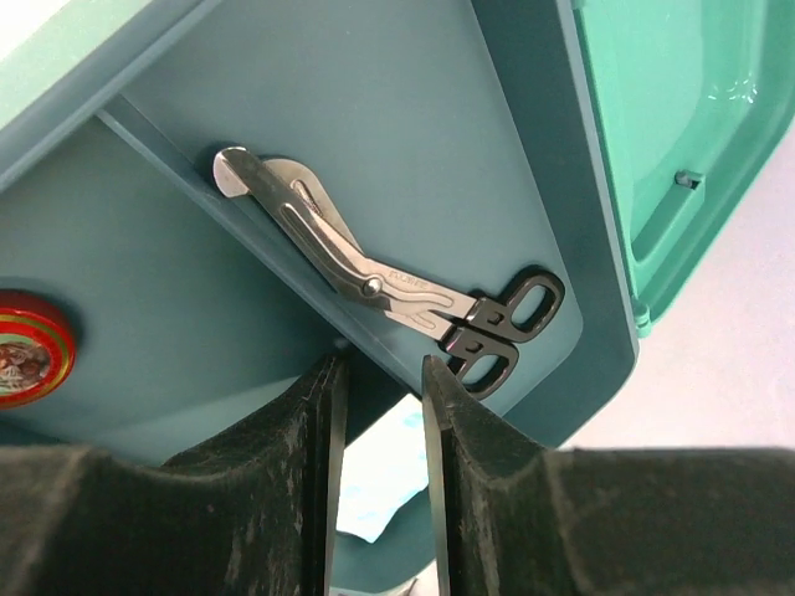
Q: Lateral shift needed to align the end effector with the red round tin at pixel (37,342)? Write numbers in words.
A: Seven centimetres left.
Q: What's the distance to the red round tin at pixel (37,342) from the camera position? Write numbers in words.
A: Ten centimetres.
